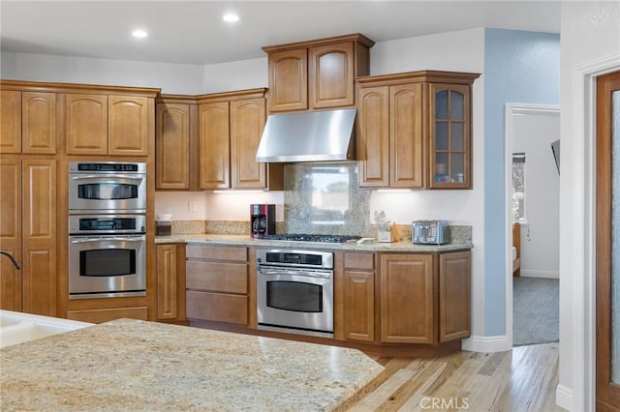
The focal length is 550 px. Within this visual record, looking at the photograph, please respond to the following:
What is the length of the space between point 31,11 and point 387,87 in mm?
2794

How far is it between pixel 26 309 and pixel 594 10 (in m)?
4.88

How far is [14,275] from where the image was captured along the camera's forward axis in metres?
4.79

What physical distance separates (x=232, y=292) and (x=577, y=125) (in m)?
3.09

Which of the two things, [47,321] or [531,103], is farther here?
[531,103]

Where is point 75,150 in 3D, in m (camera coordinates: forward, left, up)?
(4.95, 2.10, 0.50)

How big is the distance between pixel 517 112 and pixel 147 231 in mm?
3443

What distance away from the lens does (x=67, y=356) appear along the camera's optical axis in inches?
54.3

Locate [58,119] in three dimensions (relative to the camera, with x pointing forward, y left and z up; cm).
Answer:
(493, 225, 77)

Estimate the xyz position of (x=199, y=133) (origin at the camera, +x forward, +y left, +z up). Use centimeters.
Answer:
(548, 110, 72)

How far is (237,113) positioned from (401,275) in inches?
88.0

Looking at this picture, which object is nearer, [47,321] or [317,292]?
[47,321]

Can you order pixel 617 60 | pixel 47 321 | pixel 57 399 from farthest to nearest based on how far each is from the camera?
pixel 617 60 → pixel 47 321 → pixel 57 399

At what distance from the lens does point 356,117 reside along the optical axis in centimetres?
471

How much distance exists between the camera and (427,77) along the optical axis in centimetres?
441

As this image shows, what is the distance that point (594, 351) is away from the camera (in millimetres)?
3223

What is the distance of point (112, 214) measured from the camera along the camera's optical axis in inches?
197

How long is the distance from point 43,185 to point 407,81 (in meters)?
3.28

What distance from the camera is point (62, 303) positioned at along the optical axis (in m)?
4.93

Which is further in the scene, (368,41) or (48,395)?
(368,41)

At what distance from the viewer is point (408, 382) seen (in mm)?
3814

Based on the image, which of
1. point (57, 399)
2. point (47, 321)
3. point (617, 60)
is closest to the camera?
point (57, 399)

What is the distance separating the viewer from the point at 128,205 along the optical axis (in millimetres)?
5047
